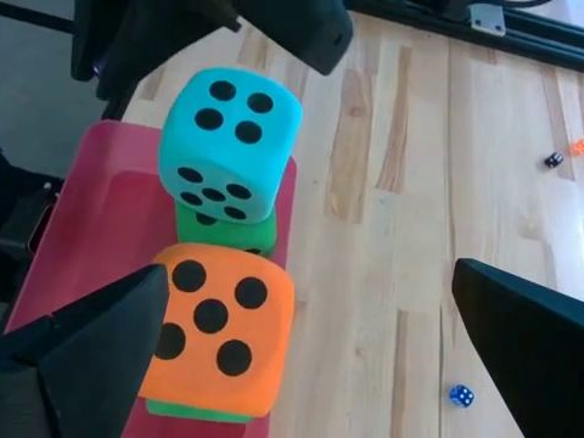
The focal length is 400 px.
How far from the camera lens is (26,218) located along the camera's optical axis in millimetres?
302

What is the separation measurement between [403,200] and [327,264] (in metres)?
0.118

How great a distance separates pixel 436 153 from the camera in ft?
1.550

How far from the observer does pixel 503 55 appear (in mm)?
571

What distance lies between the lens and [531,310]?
0.080 m

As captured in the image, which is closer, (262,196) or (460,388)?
(262,196)

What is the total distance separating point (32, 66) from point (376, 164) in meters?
1.492

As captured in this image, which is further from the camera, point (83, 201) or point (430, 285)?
point (430, 285)

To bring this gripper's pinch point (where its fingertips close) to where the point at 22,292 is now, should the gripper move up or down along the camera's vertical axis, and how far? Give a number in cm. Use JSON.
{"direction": "down", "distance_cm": 3.3}

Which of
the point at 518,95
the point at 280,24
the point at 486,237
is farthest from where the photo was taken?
the point at 518,95

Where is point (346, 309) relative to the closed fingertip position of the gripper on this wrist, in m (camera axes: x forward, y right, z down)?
(0.265, 0.043, 0.067)

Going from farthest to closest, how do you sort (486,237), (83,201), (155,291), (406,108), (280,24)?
(406,108)
(486,237)
(83,201)
(280,24)
(155,291)

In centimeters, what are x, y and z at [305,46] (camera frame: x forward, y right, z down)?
(14.4, 0.5, -6.3)

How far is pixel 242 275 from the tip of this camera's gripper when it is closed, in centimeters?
10.3

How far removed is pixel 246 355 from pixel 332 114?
34.5 centimetres

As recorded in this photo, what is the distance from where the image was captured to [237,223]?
294mm

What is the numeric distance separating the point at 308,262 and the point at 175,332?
213mm

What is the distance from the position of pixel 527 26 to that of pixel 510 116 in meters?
0.169

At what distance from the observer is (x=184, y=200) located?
11.13 inches

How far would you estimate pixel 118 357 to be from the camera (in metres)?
0.080

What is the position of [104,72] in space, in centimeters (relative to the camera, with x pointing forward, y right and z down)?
(18.9, -9.1, -7.1)

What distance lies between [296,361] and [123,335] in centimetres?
28.7

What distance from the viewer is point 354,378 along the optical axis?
0.350 metres

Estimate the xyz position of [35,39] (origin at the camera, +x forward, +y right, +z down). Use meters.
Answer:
(1.456, -0.968, -0.678)

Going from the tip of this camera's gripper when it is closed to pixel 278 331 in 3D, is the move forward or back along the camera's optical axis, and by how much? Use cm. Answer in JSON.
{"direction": "forward", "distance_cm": 9.0}

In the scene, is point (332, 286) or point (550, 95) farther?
point (550, 95)

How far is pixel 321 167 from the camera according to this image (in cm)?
43.7
